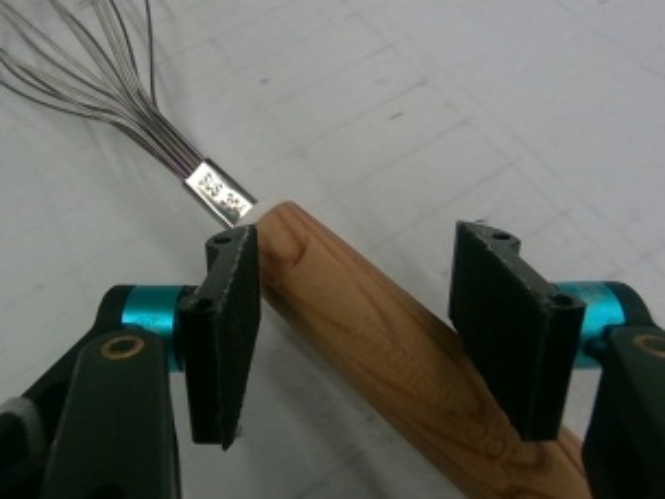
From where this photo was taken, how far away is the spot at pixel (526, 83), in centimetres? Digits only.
14.7
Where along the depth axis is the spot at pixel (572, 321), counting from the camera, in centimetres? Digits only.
6.5
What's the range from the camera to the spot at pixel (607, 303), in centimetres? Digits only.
7.3
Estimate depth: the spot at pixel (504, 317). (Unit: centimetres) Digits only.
7.4
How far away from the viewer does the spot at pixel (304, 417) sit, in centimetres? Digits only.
10.5
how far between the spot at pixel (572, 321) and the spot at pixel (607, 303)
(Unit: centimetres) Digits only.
1.3
